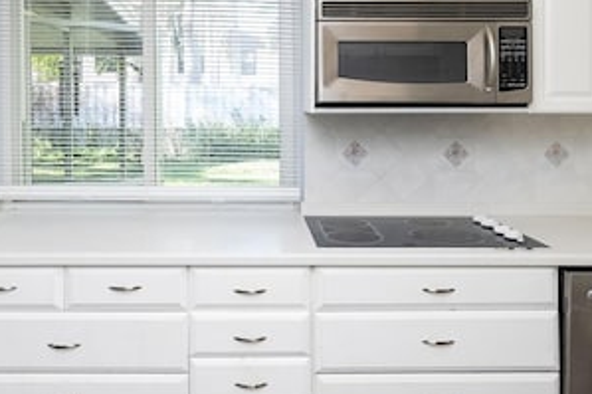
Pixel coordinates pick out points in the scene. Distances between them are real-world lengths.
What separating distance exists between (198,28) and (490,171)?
1.37m

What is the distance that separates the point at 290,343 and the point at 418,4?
4.07 ft

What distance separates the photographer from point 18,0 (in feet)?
8.94

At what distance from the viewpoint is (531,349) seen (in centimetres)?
221

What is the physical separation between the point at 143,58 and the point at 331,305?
1.38 metres

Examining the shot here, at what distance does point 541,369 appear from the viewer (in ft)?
7.28

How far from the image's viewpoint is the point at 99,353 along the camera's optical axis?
6.84ft

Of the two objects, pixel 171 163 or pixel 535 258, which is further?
pixel 171 163

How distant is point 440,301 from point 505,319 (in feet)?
0.70

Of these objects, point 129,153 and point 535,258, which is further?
point 129,153

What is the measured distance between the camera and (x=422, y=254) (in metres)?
2.16

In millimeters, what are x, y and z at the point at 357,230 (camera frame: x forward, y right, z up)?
(2483, 219, -118)

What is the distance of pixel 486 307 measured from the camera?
2190 millimetres

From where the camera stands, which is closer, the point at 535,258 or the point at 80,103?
the point at 535,258

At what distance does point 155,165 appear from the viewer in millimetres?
2858

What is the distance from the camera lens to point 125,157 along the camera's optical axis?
2847 mm

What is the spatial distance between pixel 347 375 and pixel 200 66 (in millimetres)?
1423

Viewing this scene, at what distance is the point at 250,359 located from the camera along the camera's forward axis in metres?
2.14

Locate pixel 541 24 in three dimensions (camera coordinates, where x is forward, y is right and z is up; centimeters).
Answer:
(243, 87, 62)

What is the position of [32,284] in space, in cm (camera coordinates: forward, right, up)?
(204, -82, -27)

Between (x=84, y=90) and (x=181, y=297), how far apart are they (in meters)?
1.18
